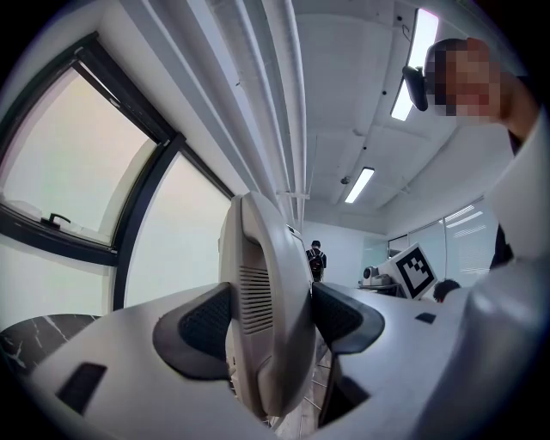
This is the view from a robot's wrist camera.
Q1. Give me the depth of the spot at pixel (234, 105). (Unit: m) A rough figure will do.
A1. Approximately 0.7m.

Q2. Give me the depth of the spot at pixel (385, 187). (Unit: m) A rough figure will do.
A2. Approximately 2.7m.

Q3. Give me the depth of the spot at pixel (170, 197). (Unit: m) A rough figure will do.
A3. Approximately 0.8m.

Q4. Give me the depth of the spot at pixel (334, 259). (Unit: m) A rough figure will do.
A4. Approximately 3.5m.

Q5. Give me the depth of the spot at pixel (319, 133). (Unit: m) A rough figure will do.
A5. Approximately 2.0m.

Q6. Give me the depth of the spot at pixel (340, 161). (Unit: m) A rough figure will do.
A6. Approximately 2.4m.

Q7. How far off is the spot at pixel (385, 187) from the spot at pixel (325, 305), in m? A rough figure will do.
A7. Approximately 4.0m.

